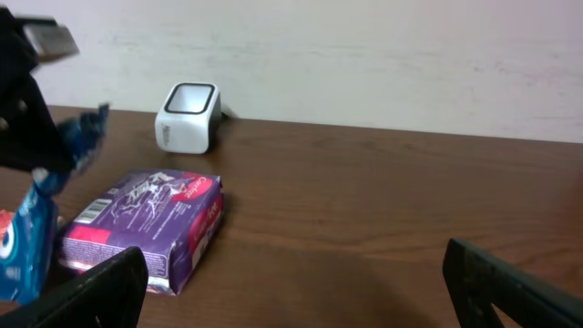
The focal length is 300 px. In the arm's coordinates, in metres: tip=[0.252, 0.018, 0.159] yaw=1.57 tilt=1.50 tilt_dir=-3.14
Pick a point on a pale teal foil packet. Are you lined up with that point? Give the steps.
Pale teal foil packet: at (27, 240)
Spot straight below the gripper: below the image
Error right in the image ~ -0.208 m
Error up in the image ~ 0.107 m
Image right, in the arm's axes = (cos(yaw), sin(yaw)) = (cos(1.57), sin(1.57)) = (0.001, 1.000)
Image up, in the arm's axes = (-sin(yaw), cos(yaw)) = (-1.000, 0.001)
Move = error right * image right + error up * image up = -0.208 * (0.001, 1.000) + 0.107 * (-1.000, 0.001) = (-0.107, -0.208) m
Goal = tip + move = (0.252, 0.018) + (-0.107, -0.208) = (0.145, -0.190) m
Length of the move = sqrt((-0.107)**2 + (-0.208)**2) = 0.234 m
Lined up (within 0.02 m)? 0.234 >= 0.02, so no
